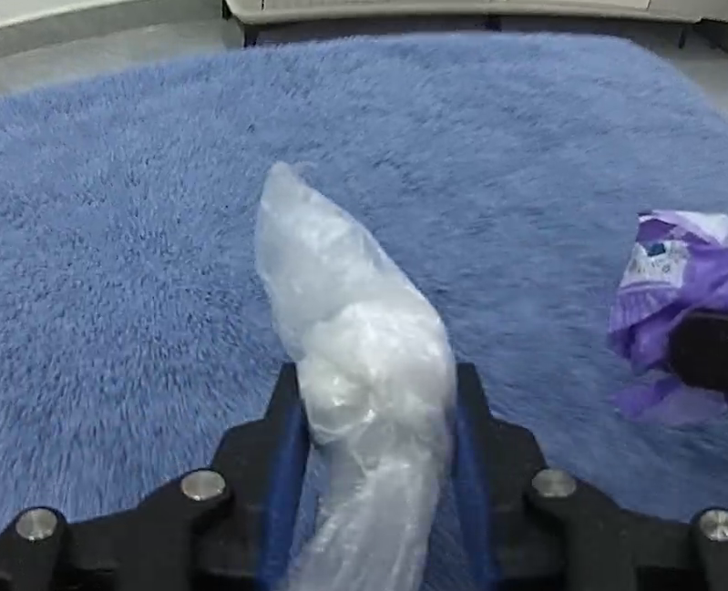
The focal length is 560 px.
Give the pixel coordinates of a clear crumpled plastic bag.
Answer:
[350, 348]

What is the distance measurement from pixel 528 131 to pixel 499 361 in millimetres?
141

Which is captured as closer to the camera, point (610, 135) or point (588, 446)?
point (588, 446)

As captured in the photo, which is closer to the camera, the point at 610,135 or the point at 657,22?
the point at 610,135

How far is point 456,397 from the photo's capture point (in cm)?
10.9

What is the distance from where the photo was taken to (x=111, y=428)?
0.147m

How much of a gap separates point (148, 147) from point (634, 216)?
0.725ft

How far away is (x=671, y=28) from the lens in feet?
5.571

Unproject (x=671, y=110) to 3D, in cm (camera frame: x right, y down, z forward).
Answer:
(19.5, -11.3, 30.2)

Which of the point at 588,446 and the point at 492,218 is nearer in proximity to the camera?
the point at 588,446

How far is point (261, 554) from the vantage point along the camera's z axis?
0.073m

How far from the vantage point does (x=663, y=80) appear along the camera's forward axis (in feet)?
1.079

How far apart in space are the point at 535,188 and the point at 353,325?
160 mm

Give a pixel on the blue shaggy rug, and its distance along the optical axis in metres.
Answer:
[22,303], 0.168 metres

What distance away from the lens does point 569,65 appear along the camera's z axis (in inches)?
12.46

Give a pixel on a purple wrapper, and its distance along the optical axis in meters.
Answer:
(671,310), 0.126 meters

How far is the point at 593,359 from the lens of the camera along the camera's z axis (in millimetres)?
184

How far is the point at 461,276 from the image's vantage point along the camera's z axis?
0.200 m

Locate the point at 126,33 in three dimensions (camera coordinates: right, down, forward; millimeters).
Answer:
(-611, -647, 1212)

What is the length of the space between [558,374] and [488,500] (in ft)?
0.360
